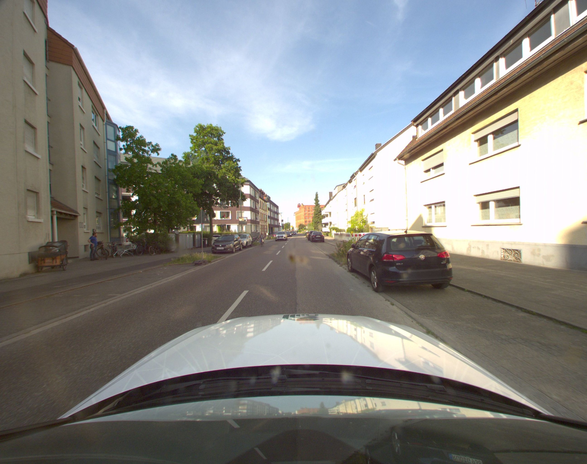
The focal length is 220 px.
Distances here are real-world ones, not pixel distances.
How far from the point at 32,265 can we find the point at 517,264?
60.1 feet

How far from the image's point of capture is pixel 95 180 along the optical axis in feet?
58.5

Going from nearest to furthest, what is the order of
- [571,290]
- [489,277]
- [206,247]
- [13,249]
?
[571,290]
[489,277]
[13,249]
[206,247]

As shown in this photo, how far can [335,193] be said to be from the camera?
2154 inches

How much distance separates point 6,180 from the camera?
7.85 meters

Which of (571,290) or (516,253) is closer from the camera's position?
(571,290)

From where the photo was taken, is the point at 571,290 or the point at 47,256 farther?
the point at 47,256

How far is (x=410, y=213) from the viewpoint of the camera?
1508cm

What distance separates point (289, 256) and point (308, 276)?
602cm

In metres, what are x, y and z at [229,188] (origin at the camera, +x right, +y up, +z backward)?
(-9.06, 5.57, -29.14)

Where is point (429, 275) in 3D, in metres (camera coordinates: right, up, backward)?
(2.86, -0.96, -4.74)

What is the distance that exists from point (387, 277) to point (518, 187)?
7.10 meters

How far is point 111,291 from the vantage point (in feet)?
20.1

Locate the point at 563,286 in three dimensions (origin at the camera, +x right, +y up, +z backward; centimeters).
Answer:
(586, -121, -484)

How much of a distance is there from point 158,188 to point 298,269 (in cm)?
1626

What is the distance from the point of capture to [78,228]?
1386 cm

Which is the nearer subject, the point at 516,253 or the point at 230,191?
the point at 516,253

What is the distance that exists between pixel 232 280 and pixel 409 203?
13.1 m

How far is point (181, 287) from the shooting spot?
6.50m

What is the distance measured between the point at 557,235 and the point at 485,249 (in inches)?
102

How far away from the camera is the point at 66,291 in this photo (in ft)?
20.2

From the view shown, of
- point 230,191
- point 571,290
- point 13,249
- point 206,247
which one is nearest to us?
point 571,290

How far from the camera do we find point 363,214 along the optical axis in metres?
30.7
